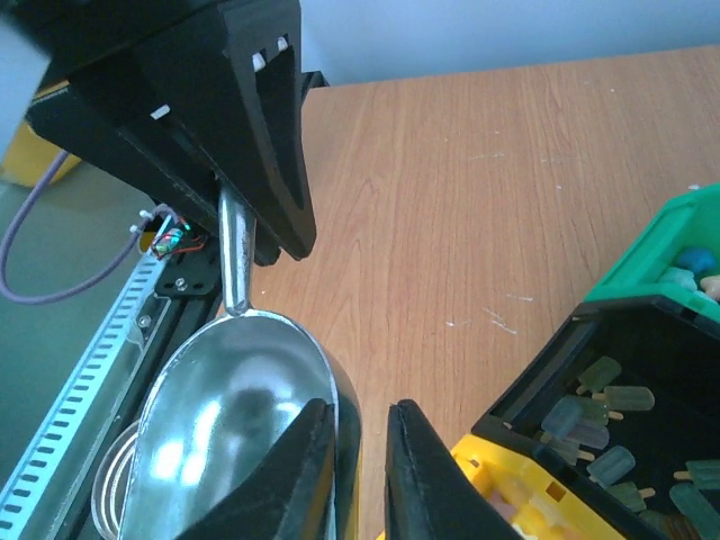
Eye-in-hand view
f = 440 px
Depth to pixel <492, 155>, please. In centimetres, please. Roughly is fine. approximately 46 cm
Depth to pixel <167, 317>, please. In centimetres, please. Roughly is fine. approximately 42 cm
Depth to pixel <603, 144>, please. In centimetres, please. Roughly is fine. approximately 43 cm
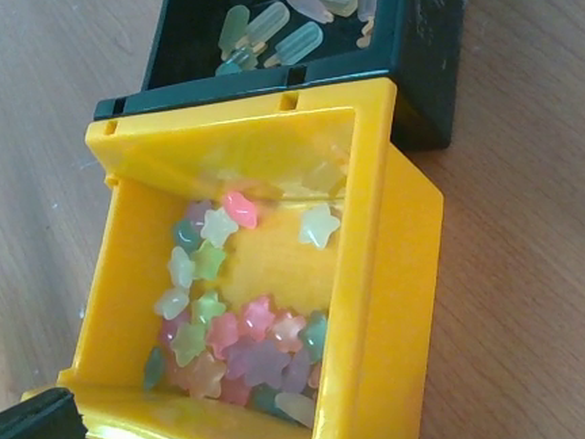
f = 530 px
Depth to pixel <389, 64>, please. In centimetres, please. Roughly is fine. approximately 16 cm
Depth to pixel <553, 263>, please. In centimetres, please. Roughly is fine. approximately 18 cm
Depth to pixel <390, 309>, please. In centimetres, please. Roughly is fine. approximately 17 cm
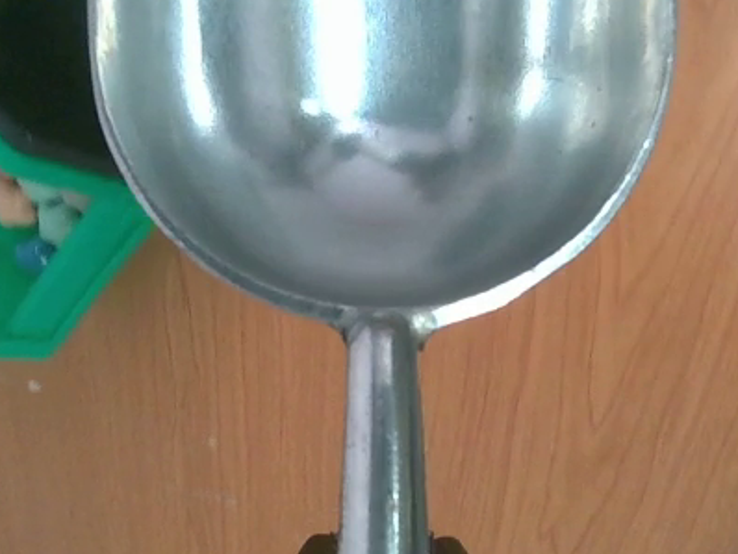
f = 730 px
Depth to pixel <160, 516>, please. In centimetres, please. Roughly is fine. approximately 42 cm
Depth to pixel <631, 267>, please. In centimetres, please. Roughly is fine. approximately 29 cm
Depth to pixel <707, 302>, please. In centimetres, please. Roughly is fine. approximately 28 cm
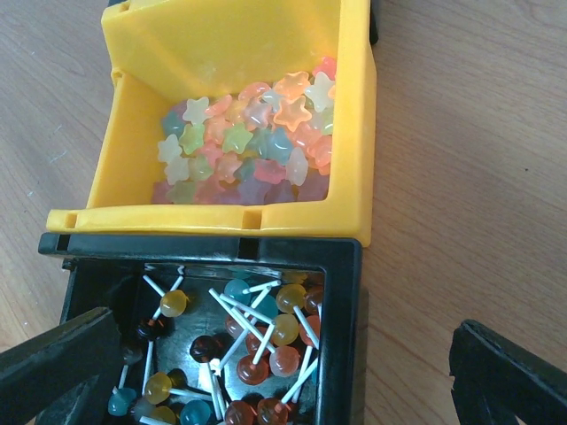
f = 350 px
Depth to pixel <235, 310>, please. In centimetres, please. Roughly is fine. approximately 18 cm
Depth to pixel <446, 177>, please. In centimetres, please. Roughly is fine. approximately 17 cm
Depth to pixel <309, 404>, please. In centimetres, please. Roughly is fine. approximately 16 cm
